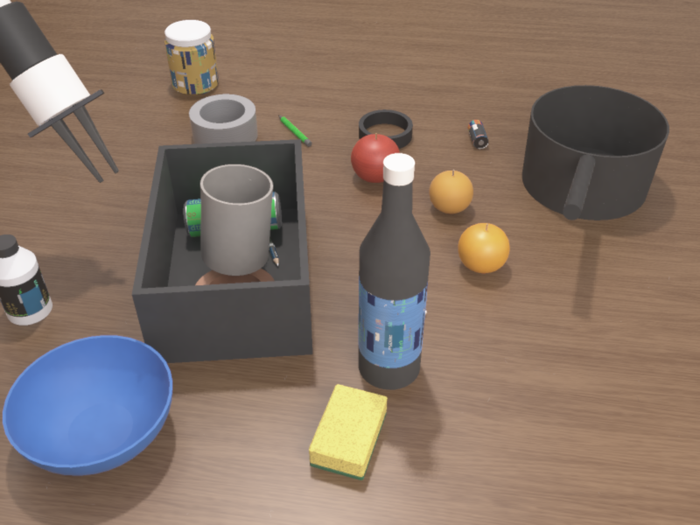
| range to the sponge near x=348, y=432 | 0.846 m |
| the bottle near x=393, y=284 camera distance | 0.814 m |
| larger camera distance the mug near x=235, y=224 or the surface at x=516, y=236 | the surface at x=516, y=236 |
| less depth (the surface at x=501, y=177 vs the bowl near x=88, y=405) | the bowl near x=88, y=405 |
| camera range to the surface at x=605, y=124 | 1.266 m |
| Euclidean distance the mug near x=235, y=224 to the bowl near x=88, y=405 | 0.273 m |
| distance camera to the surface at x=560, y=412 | 0.905 m |
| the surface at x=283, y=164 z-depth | 1.128 m |
